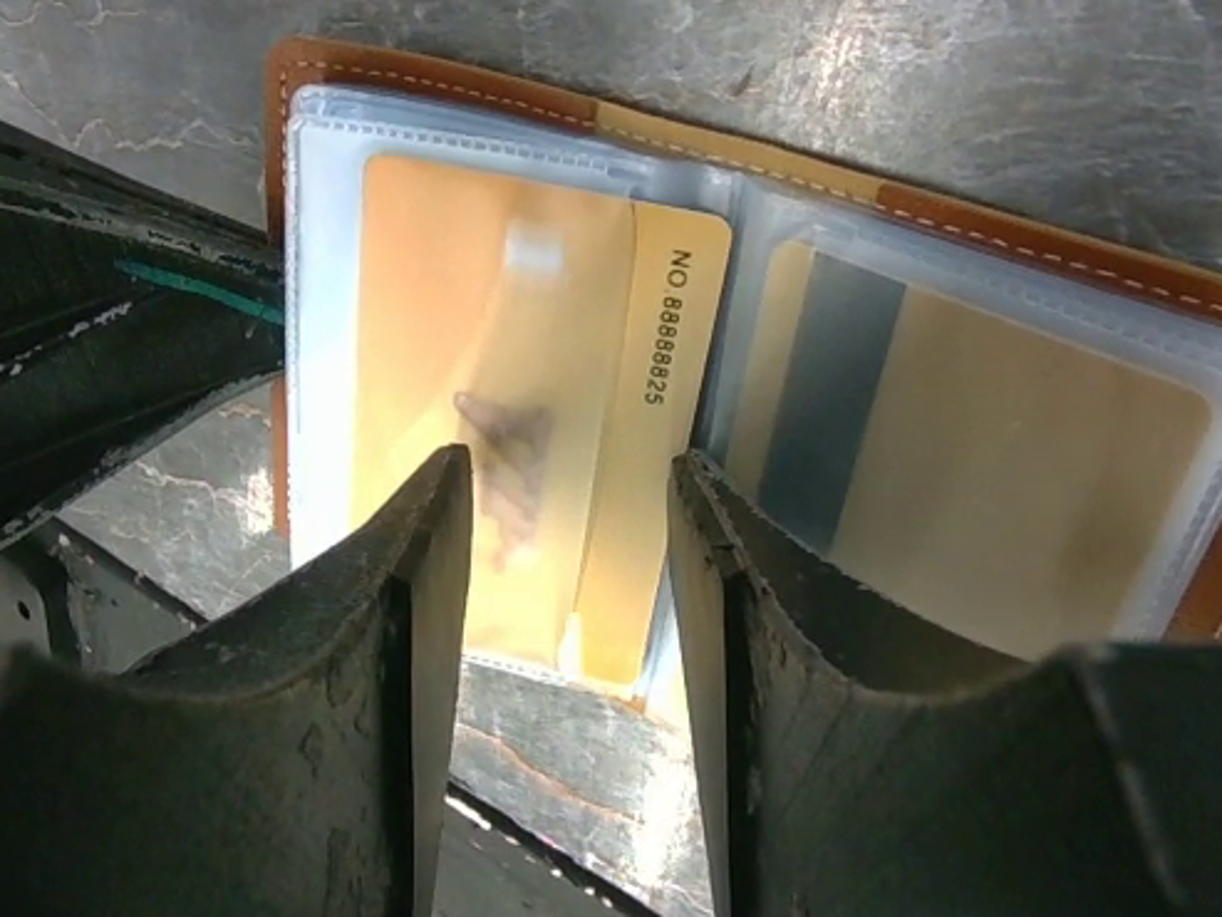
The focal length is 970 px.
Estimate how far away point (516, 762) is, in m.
0.202
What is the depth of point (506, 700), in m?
0.197
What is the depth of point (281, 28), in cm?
17.4
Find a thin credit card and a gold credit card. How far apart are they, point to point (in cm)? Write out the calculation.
Thin credit card: pixel (990, 467), depth ≈ 12.4 cm
Gold credit card: pixel (539, 318), depth ≈ 14.5 cm
Offset across the image ≈ 6.2 cm
Depth offset = 14.5 - 12.4 = 2.1 cm
Total distance = sqrt(offset across the image^2 + depth offset^2) = sqrt(6.2^2 + 2.1^2) = 6.5 cm
